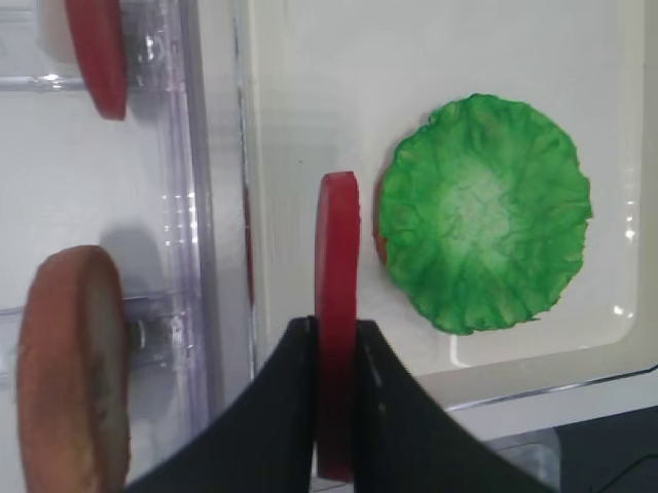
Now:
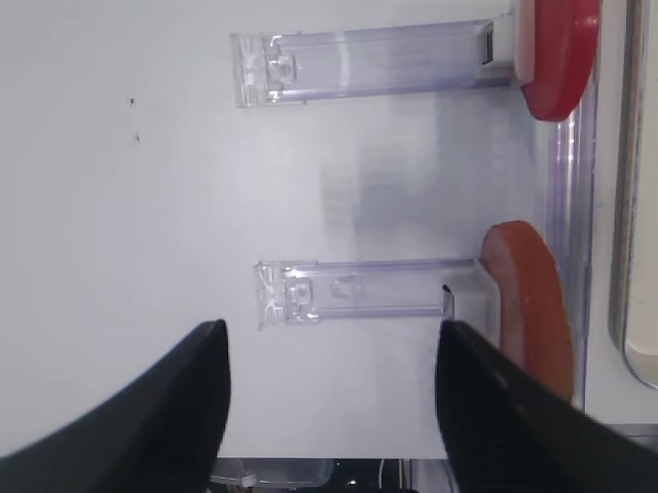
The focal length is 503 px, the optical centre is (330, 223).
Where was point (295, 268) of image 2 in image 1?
out of view
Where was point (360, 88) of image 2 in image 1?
out of view
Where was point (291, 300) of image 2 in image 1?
out of view
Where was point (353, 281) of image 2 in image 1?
out of view
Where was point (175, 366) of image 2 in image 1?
on the gripper
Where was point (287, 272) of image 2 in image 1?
out of view
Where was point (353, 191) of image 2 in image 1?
out of view
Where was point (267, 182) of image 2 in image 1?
out of view
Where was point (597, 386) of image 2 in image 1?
hidden
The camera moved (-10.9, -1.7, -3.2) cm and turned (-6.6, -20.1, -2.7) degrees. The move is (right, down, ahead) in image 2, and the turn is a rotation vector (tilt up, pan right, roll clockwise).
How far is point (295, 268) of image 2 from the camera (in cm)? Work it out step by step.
In image 1: out of view, so can't triangulate
Depth ≈ 29.7 cm
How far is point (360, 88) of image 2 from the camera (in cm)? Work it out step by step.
In image 1: out of view, so can't triangulate
Depth ≈ 27.6 cm
